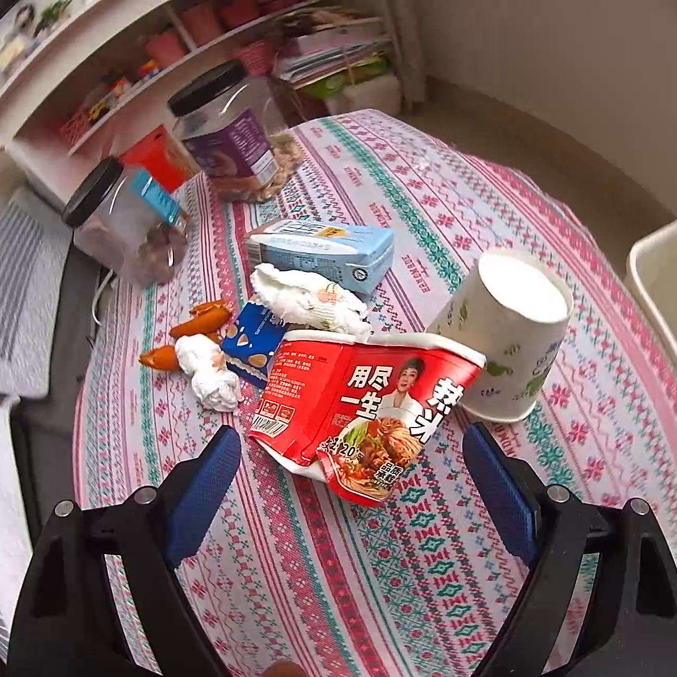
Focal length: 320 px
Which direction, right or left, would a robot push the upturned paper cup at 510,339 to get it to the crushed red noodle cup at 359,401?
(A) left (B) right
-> (A) left
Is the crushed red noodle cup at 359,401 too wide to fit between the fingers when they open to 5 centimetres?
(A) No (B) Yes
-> (B) Yes
